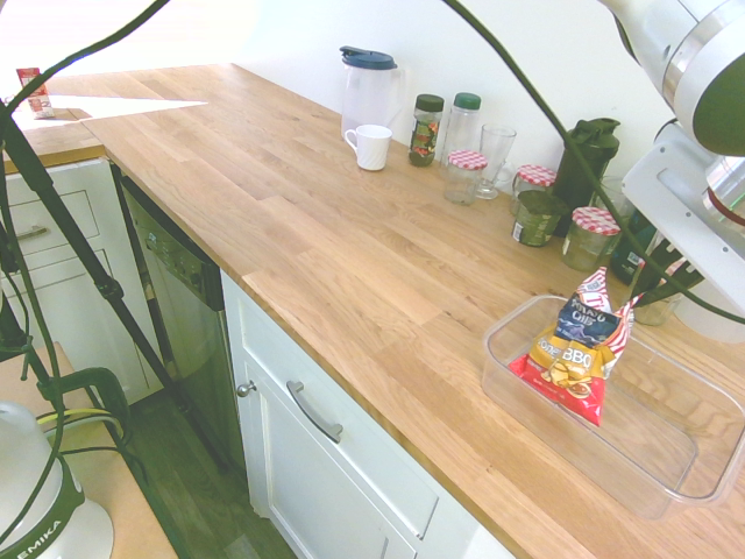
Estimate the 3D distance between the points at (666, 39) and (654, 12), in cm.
3.0
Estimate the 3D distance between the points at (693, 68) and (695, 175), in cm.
15.6
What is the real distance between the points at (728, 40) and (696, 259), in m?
0.22
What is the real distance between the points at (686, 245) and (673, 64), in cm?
19.4
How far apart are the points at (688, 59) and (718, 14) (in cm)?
2.7
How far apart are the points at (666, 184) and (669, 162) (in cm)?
2.1
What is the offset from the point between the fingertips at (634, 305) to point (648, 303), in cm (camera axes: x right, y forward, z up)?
-0.2, -3.0, 0.4
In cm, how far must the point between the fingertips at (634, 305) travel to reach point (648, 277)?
4.9
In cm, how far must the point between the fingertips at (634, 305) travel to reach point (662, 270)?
6.7
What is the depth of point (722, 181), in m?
0.37
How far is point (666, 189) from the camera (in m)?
0.44
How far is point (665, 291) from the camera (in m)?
0.47
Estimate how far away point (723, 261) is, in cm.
40.1
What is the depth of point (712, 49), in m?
0.27
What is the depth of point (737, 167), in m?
0.35
